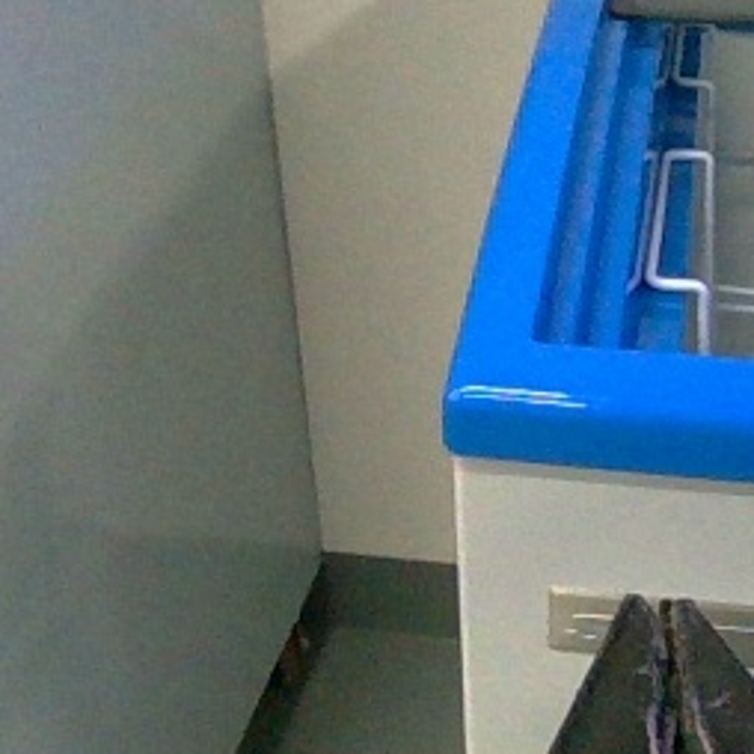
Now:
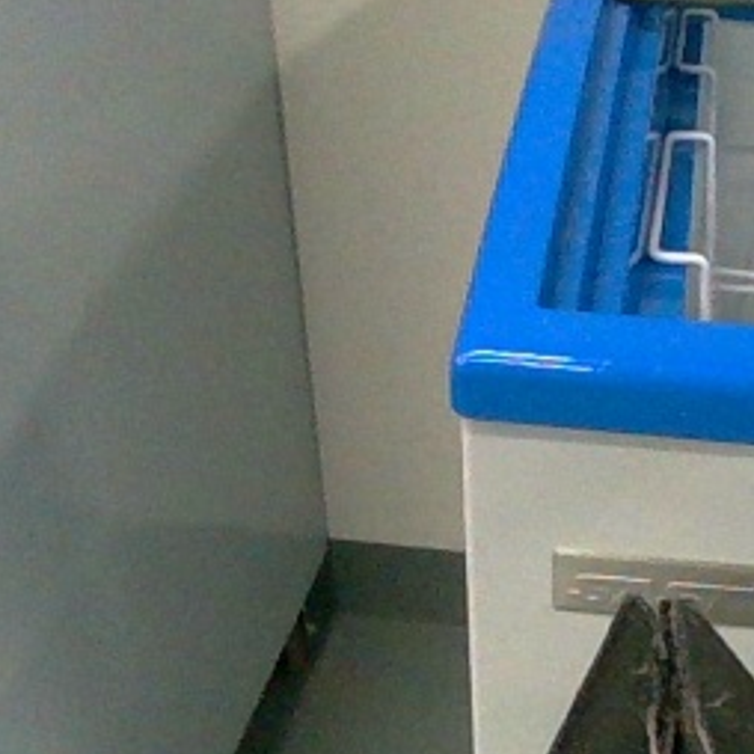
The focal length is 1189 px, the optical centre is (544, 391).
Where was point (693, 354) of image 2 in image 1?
[690, 391]
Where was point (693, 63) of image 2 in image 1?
[691, 77]
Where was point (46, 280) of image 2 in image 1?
[32, 296]
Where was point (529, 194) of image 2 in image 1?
[523, 218]
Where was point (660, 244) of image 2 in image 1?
[658, 269]
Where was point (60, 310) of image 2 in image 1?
[47, 325]
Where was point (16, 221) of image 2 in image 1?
[1, 236]
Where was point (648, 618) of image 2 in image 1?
on the gripper
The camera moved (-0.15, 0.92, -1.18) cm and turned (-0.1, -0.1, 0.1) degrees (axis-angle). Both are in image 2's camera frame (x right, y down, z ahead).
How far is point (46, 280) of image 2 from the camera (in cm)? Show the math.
In image 1: (32, 296)
Lens distortion: small
Corrected for the turn = (32, 296) rotated by (0.1, 0.1, -0.1) degrees = (34, 295)
Shift in y = 295 - 280 = 15 px
Pixels from centre = 295 - 391 = -96 px
Depth = (focal length × move down - pixels from centre × move ahead) / shift = (1189 × 0.92 - (-96) × (-1.18)) / 15 = (1093.88 - 113.28) / 15 = 980.6 / 15 = 65.4 cm
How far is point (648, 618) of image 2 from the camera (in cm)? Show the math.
In image 1: it moves with the camera, so can't triangulate
Depth ≈ 9.4 cm
